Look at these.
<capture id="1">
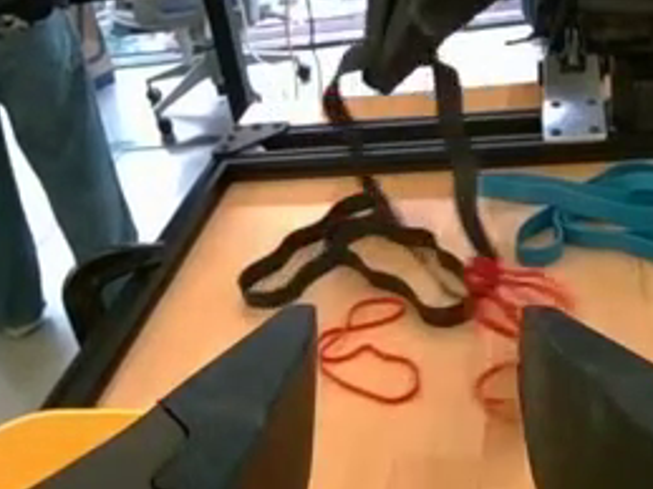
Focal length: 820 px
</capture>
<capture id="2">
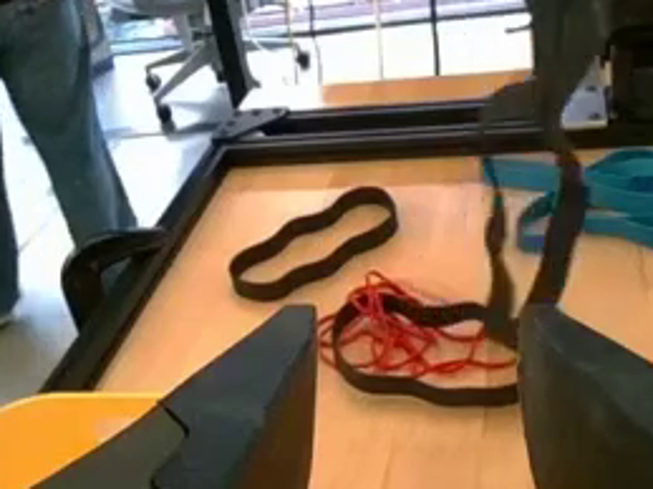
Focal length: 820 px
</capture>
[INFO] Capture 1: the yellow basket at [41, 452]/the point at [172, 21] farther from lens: point at [172, 21]
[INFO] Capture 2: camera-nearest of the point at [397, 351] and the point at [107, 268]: point at [397, 351]
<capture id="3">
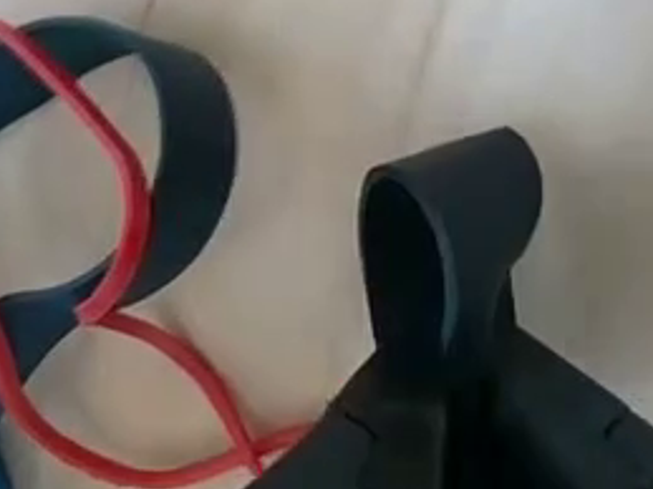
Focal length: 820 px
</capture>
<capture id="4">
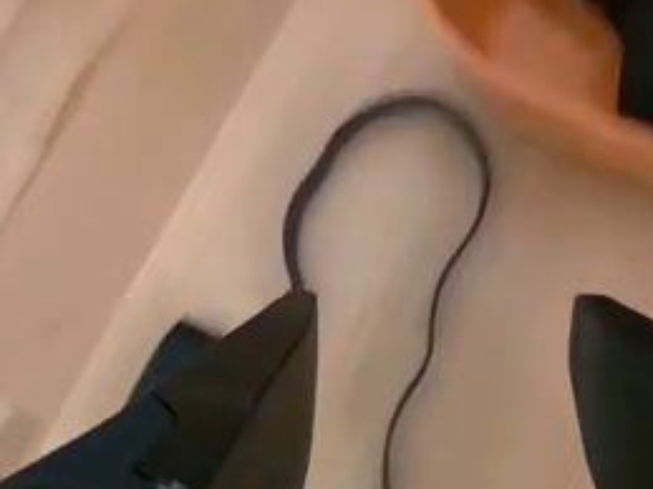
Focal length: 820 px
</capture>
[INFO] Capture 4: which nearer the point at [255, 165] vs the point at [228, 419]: point at [228, 419]
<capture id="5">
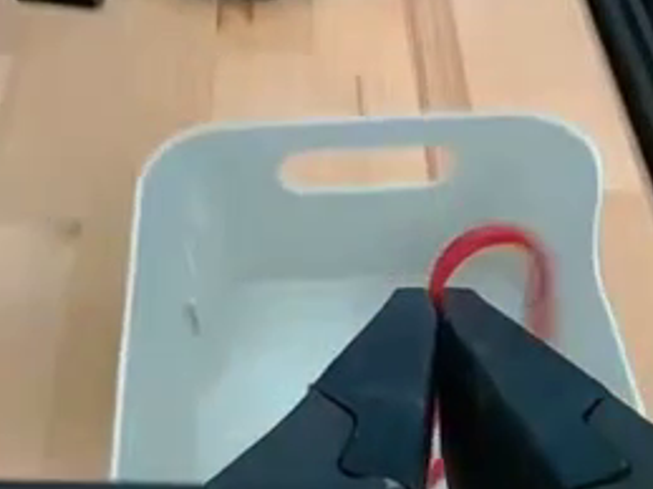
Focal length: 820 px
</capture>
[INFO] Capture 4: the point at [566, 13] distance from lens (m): 0.240
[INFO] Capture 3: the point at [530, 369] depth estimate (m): 0.083
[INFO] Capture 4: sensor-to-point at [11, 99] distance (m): 0.265
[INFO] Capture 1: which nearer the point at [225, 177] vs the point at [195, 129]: point at [225, 177]
